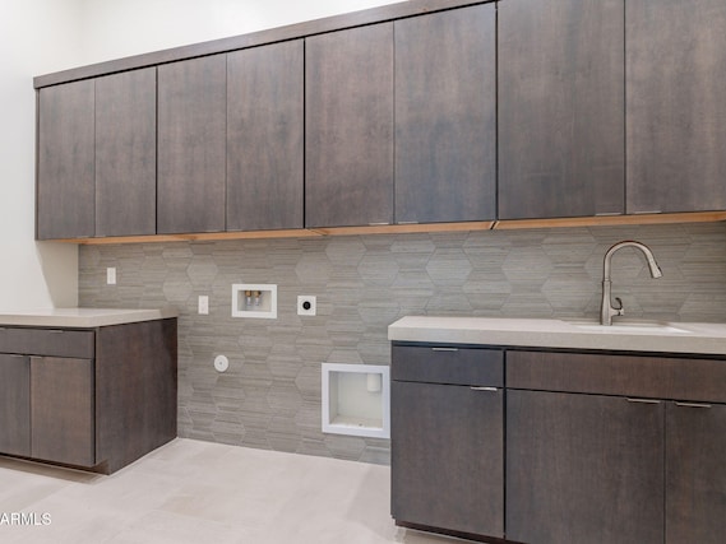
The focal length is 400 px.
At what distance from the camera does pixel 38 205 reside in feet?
8.49

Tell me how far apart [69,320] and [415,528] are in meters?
1.96

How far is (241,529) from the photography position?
5.54ft

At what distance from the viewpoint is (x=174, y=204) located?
7.47 ft

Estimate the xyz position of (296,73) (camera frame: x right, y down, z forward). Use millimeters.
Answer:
(-340, -1020, 2053)

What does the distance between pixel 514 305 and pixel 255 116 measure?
5.54 feet

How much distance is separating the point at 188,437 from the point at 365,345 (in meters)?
1.37

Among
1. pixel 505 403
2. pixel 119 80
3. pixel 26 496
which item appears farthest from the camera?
pixel 119 80

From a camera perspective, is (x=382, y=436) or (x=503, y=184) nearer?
(x=503, y=184)

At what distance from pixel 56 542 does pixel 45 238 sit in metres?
1.81

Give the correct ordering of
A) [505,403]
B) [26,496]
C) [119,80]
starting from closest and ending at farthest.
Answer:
[505,403]
[26,496]
[119,80]

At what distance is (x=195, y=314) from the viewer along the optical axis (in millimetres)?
2620

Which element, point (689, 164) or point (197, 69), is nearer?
point (689, 164)

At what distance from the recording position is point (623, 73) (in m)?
1.62

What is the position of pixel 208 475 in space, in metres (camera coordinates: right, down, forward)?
(-0.83, 1.09, 2.15)

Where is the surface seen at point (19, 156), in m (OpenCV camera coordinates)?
(-2.14, -0.72, 2.52)

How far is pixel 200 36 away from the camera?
8.59 feet

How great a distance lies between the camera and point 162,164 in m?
2.29

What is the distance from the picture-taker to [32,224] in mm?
2597

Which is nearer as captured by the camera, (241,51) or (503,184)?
(503,184)

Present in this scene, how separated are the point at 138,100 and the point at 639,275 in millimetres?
2870

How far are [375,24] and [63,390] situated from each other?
244cm

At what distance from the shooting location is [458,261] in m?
2.15
